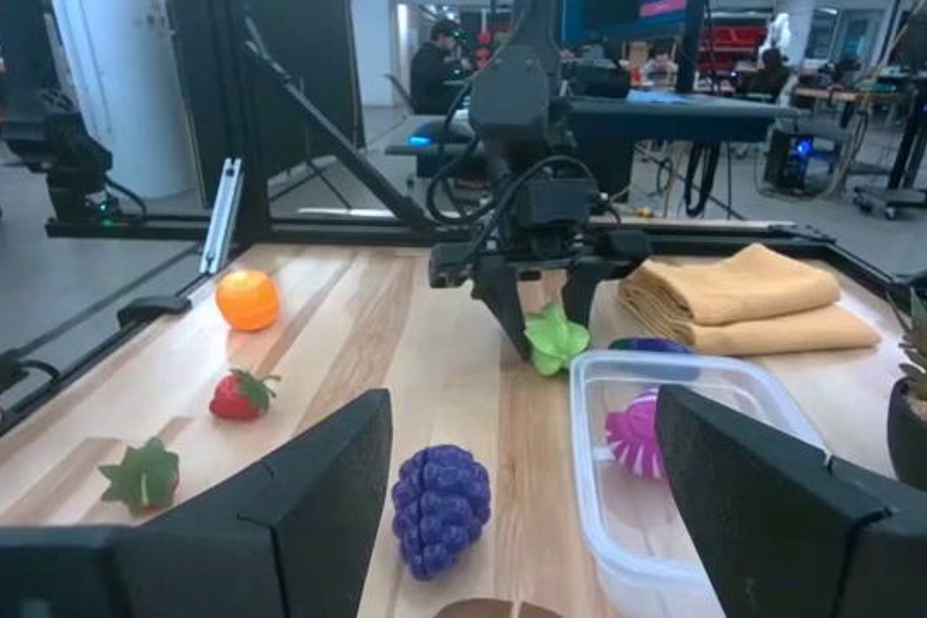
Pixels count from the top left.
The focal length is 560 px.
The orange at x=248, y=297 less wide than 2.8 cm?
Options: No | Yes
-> No
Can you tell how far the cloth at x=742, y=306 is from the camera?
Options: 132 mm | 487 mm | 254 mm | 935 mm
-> 487 mm
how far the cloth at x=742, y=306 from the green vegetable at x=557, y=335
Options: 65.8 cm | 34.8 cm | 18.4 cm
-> 18.4 cm
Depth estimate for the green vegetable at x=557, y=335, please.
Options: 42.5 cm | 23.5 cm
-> 42.5 cm
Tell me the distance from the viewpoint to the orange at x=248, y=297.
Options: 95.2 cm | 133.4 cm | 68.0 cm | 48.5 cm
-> 48.5 cm
